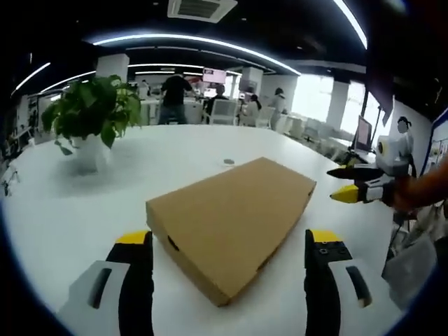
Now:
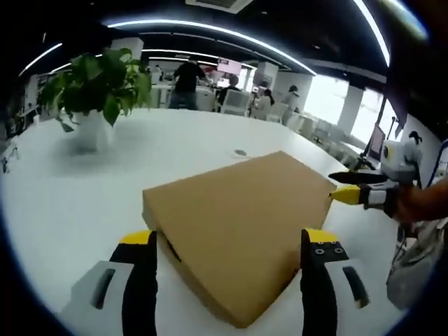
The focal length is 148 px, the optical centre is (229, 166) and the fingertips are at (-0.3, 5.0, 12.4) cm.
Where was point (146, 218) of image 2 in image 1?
[151, 226]
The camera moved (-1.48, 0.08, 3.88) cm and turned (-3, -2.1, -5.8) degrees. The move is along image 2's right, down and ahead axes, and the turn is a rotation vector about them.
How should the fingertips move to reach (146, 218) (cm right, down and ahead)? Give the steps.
In image 1: (151, 226)
Lens distortion: too large to triangulate
Estimated depth: about 13.6 cm
Right of the camera: about -9.1 cm
Down from the camera: about 5.7 cm
Offset = (right, down, depth) - fingertips = (-9.1, 5.7, 13.6) - (-0.3, 5.0, 12.4) = (-8.8, 0.7, 1.2) cm
Would closing now pinch that exact spot? no
